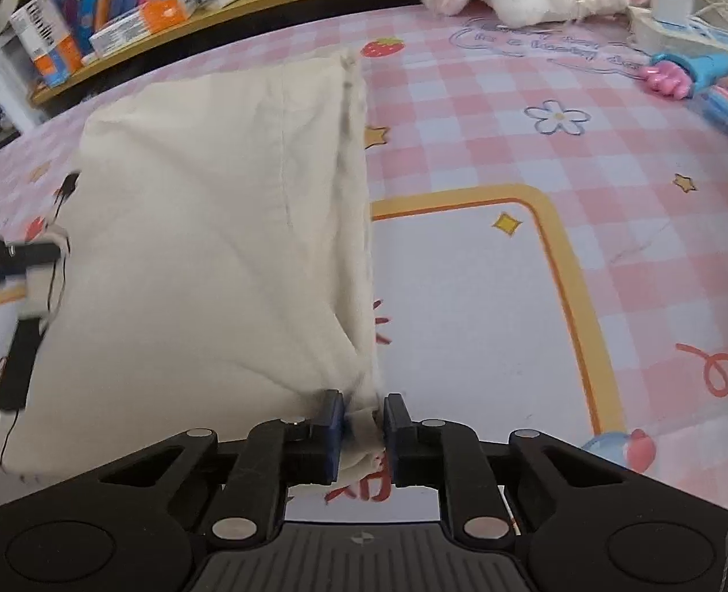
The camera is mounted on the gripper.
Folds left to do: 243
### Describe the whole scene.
A folded piece of fabric lies on a pink and white checked surface printed with stars, a flower and a bordered white panel. A dark gripper is at the bottom of the view, with its fingers at the fabric's near edge. Boxes sit on a shelf or ledge at the upper left, and a few other items are at the upper right.

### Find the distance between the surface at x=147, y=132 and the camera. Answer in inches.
9.9

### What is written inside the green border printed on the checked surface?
The border is yellow-orange, not green.

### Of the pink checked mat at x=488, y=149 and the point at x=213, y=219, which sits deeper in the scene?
pink checked mat

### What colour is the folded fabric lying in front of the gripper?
The folded fabric is cream.

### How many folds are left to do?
243 folds

